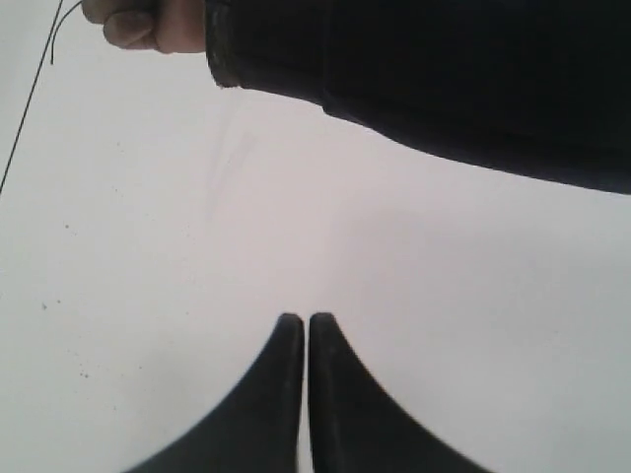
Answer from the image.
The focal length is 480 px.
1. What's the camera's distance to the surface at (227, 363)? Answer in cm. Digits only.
71.2
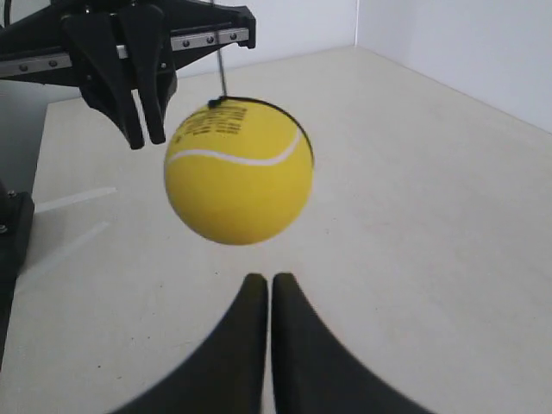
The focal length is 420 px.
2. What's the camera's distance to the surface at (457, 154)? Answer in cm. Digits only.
59.1
